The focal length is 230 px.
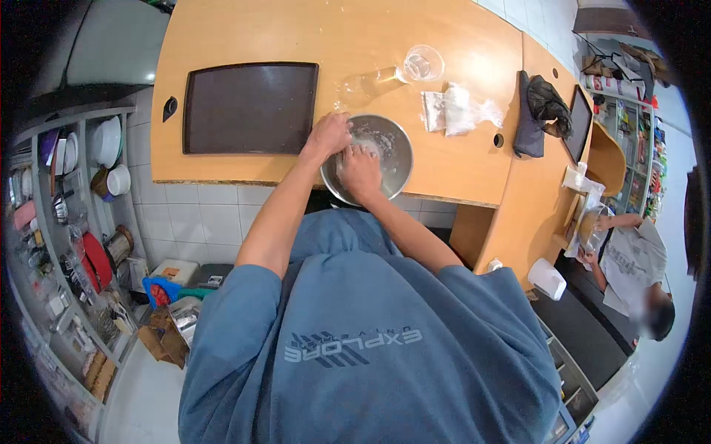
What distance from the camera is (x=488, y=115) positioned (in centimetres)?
48.7

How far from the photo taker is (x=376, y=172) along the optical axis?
517 millimetres

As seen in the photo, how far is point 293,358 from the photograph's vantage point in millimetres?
197

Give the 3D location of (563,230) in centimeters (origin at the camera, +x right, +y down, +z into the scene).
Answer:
(112.1, 3.8, 84.3)

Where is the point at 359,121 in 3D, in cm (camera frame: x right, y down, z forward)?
(0.8, -25.6, 53.1)

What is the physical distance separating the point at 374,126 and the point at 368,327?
1.535 feet

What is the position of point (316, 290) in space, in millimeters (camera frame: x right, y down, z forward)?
(-53, 91, 298)

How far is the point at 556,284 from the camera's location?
74.1 cm

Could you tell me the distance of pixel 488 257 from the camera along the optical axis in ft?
2.623

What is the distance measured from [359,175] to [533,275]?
1.018 meters

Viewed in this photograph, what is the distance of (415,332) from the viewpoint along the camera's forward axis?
8.88 inches

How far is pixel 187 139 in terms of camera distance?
1.515ft

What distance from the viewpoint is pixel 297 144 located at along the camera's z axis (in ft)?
1.677

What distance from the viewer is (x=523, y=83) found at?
1.656 feet

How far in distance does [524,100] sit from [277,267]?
0.851 metres
